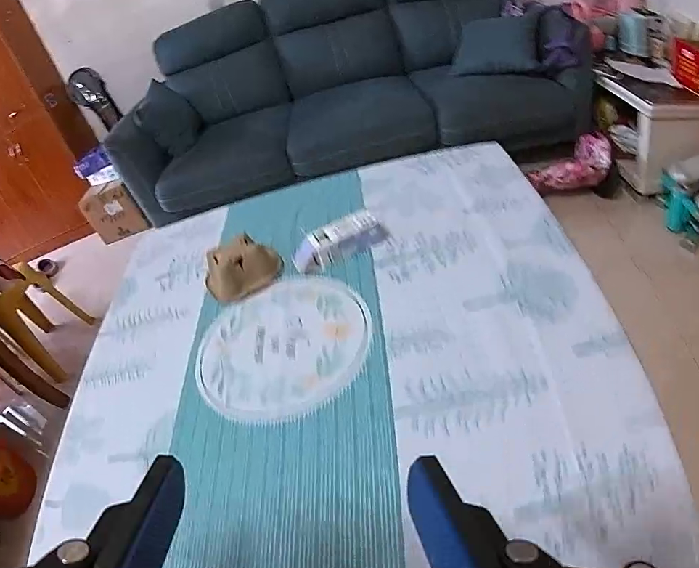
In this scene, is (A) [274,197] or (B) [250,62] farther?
(B) [250,62]

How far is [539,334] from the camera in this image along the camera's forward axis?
0.403m

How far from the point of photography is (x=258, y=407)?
41.5 centimetres

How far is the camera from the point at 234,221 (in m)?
0.695

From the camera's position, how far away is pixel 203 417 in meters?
0.419

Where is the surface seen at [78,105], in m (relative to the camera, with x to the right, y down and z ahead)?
(-1.594, -1.161, 2.191)

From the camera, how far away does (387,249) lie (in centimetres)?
55.0

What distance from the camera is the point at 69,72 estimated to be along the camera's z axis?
2.068 m

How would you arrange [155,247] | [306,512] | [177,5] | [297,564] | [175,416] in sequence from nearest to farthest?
1. [297,564]
2. [306,512]
3. [175,416]
4. [155,247]
5. [177,5]

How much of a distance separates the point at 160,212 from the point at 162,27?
115.8 cm

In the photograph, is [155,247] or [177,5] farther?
[177,5]

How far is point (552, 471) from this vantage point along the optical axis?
0.303m

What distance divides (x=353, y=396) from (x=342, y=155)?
136.6 centimetres

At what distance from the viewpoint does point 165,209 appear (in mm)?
1747

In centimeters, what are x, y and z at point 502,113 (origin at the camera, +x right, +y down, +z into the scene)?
(58.6, -65.2, 152.7)

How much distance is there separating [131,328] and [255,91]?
1.749m

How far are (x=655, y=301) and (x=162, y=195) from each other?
73.05 inches

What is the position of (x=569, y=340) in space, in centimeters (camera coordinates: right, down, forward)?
(21.3, 4.7, 38.9)

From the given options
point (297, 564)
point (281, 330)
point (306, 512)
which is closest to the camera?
point (297, 564)

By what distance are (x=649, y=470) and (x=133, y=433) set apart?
507 millimetres

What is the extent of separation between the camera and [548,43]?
146.6 centimetres

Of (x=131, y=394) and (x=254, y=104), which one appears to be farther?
(x=254, y=104)

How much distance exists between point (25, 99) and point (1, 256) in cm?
130.4
